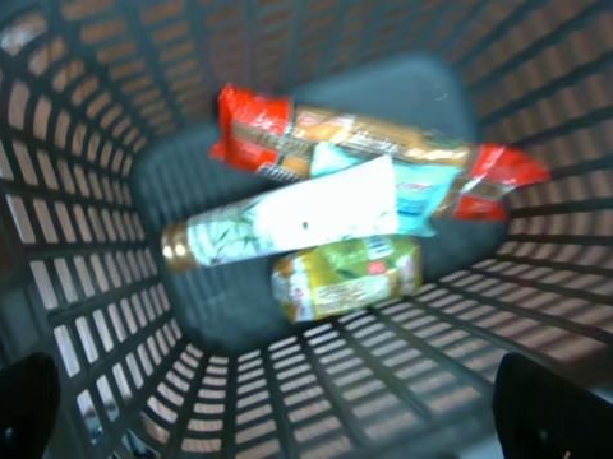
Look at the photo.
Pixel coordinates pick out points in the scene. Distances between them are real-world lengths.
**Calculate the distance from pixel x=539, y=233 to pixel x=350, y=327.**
19.6 cm.

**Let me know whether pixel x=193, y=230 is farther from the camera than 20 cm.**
Yep.

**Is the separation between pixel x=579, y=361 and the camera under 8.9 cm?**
Nope.

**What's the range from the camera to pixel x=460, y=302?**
34.7 cm.

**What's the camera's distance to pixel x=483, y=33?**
39.0 cm.

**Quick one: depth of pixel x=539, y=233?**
40.1 cm.

